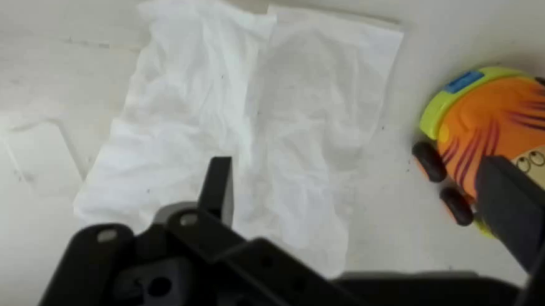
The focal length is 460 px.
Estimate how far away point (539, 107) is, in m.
0.27
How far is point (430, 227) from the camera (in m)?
0.35
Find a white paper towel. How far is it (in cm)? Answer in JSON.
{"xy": [244, 122], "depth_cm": 30.9}
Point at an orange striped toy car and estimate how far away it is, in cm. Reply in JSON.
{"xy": [500, 115], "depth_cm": 26.6}
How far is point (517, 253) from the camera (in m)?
0.14
